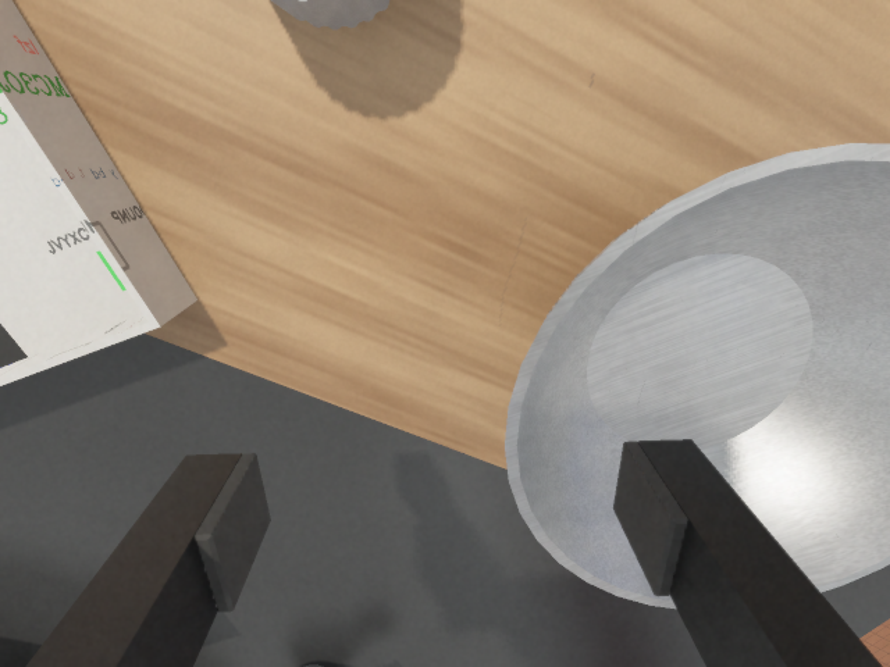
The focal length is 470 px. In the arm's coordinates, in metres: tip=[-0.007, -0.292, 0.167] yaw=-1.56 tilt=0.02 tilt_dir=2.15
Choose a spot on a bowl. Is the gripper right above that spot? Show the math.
Bowl: at (725, 368)
Going straight down, the gripper lands at: (441, 327)
Error right in the image ≈ 0.089 m
Error up in the image ≈ -0.015 m
Image right, in the arm's axes = (cos(yaw), sin(yaw)) = (cos(-1.56), sin(-1.56)) = (0.011, -1.000)
Image up, in the arm's axes = (-sin(yaw), cos(yaw)) = (1.000, 0.011)
Move = error right × image right + error up × image up = 0.089 × (0.011, -1.000) + (-0.015) × (1.000, 0.011) = (-0.014, -0.089) m
Target = tip + move = (-0.007, -0.292) + (-0.014, -0.089) = (-0.021, -0.381) m
Length of the move = √((-0.014)² + (-0.089)²) = 0.090 m
Lined up (within 0.02 m)? 0.090 ≥ 0.02, so no
